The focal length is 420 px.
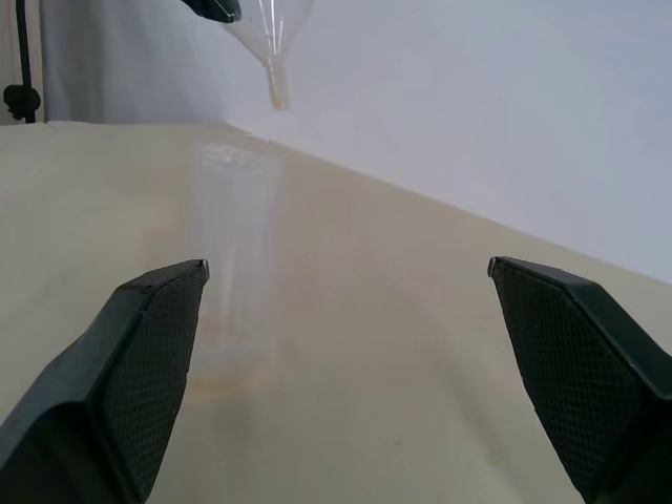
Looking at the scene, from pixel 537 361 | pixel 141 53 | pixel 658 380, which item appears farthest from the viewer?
pixel 141 53

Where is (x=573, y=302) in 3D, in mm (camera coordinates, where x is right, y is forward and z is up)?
(42, 70, -9)

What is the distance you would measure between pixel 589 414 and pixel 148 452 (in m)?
0.073

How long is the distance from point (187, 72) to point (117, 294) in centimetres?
93.4

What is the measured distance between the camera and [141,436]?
66mm

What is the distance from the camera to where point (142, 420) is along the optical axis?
0.066m

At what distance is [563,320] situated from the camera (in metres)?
0.072

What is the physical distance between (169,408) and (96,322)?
22 mm

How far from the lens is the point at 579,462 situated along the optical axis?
0.069 metres

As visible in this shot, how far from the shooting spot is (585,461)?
6.8 centimetres

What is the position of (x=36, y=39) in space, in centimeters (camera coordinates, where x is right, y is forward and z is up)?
(-65.5, 91.1, 47.3)

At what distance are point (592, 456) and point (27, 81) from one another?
1.197m

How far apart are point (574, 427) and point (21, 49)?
3.940 ft

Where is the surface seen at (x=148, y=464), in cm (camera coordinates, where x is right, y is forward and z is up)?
(-3.0, 6.8, -3.6)

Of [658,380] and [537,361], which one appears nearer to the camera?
[658,380]

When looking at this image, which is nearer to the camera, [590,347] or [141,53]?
[590,347]

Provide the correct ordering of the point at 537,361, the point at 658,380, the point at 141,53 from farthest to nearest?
1. the point at 141,53
2. the point at 537,361
3. the point at 658,380

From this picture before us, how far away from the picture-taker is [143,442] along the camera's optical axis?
67 millimetres

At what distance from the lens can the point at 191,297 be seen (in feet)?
0.299

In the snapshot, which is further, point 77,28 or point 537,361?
point 77,28

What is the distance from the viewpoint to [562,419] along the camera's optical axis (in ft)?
0.238

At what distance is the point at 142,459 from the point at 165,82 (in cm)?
99.5

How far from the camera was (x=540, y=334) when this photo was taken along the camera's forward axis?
7.9 cm
